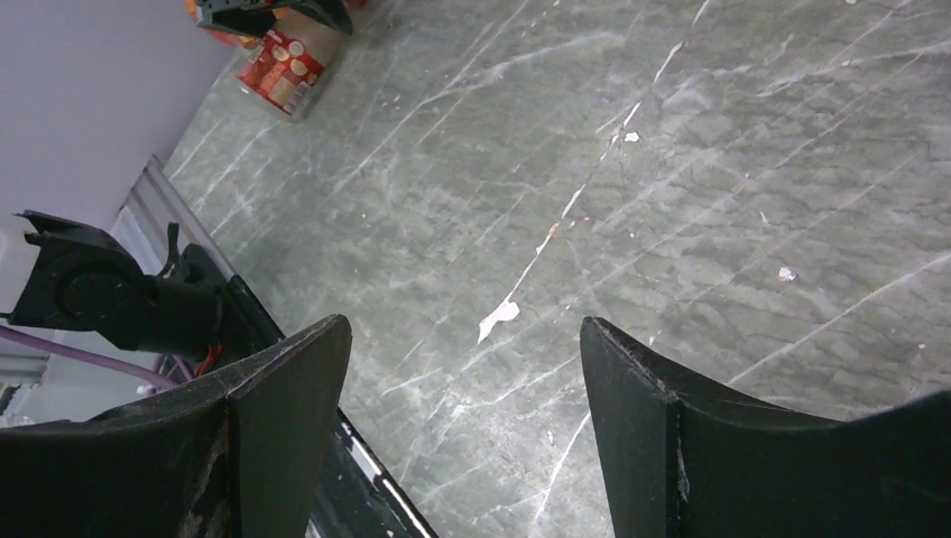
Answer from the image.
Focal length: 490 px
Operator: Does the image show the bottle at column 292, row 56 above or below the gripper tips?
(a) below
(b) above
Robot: (b) above
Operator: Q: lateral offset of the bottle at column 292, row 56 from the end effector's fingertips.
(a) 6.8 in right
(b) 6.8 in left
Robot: (b) 6.8 in left
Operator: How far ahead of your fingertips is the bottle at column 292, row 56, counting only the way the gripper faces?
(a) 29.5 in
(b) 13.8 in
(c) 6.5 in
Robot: (b) 13.8 in
